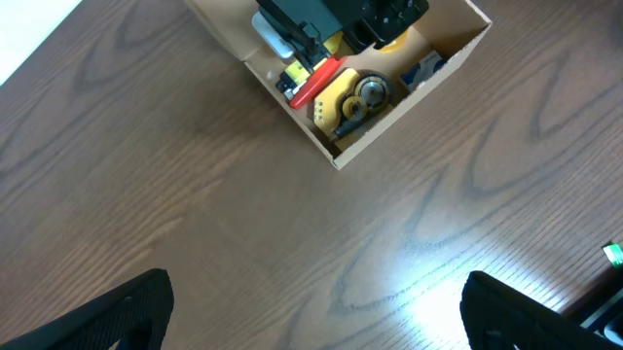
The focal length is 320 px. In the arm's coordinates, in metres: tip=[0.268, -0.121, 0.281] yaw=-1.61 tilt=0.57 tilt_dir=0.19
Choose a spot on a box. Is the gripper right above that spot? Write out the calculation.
Box: pixel (451, 28)
Where the gripper would land: (346, 228)
Offset right in the picture ≈ 0.109 m
Offset up in the picture ≈ 0.207 m
Picture right, in the arm's axes = (cos(yaw), sin(yaw)) = (cos(-1.61), sin(-1.61)) = (-0.039, -0.999)
Picture up, in the arm's axes = (-sin(yaw), cos(yaw)) = (0.999, -0.039)
Move = offset right × picture right + offset up × picture up = 0.109 × (-0.039, -0.999) + 0.207 × (0.999, -0.039) = (0.203, -0.117) m
Target = tip + move = (0.268, -0.121) + (0.203, -0.117) = (0.471, -0.238) m
Distance to move = √(0.203² + (-0.117)²) = 0.234 m
Lined up (within 0.02 m)? 0.234 ≥ 0.02, so no
